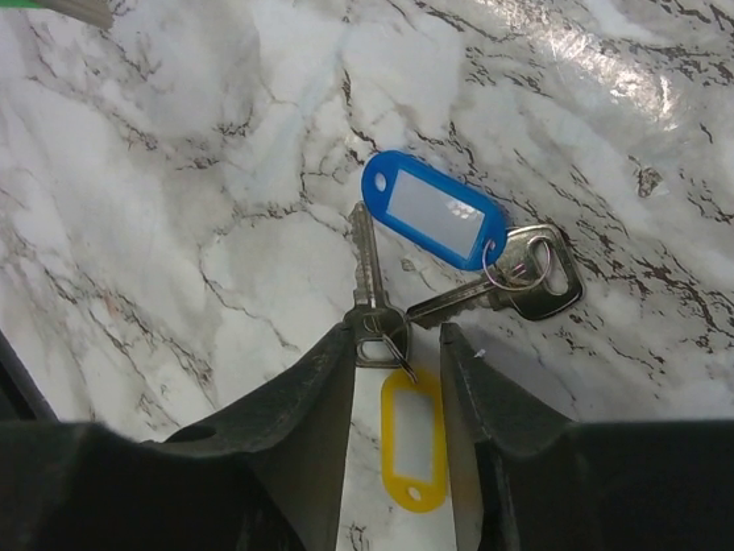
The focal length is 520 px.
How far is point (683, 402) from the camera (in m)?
0.125
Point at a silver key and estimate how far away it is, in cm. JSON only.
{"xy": [517, 264], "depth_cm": 14.0}
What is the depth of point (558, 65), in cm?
12.8
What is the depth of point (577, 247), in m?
0.132
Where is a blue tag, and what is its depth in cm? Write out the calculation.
Position in the image: (442, 214)
Endpoints: (415, 242), (451, 178)
Size in pixels = √((451 - 415)² + (242 - 178)²) = 73 px
Physical size ≈ 2.1 cm
Depth = focal length × physical size / size in pixels = 520 × 2.1 / 73 = 15.0 cm
